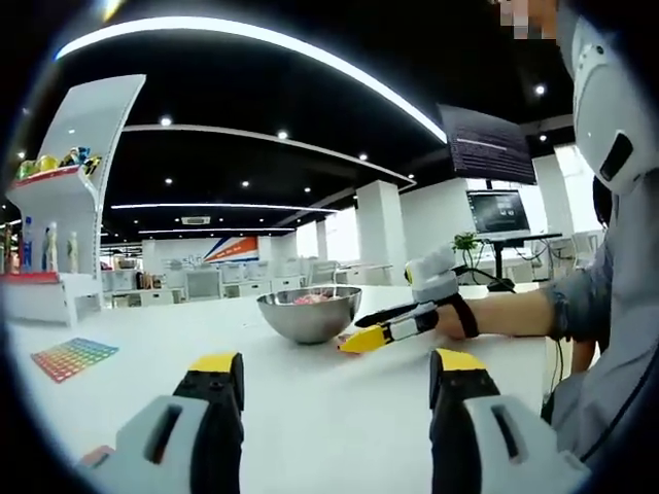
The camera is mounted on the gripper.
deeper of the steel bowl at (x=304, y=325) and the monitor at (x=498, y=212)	the monitor
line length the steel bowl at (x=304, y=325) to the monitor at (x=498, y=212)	1.0 m
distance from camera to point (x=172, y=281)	1.8 m
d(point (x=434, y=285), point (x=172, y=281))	2.4 m
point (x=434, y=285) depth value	0.3 m
